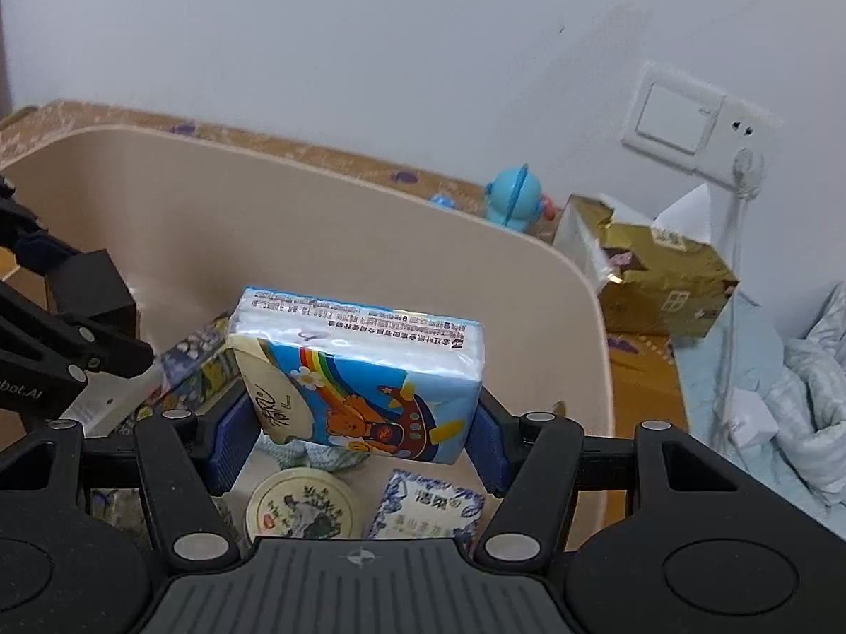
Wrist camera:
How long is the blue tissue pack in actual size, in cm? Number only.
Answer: 5.7
